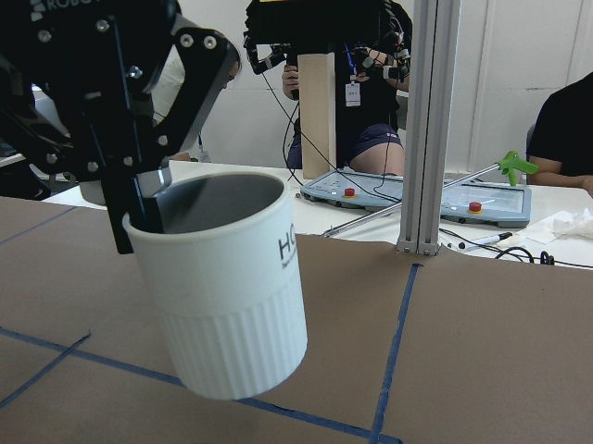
**farther from camera: pixel (475,143) or pixel (336,173)? Answer in JSON.**
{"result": "pixel (475,143)"}

**Give the depth of pixel (574,105) relative to the camera. (Unit: feet) Answer in JSON.**
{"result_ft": 4.4}

**is pixel (321,97) further away than 10 ft from cam
Answer in JSON.**
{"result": false}

**is pixel (532,148) behind pixel (390,310) depth-wise
Answer in JSON.**
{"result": true}

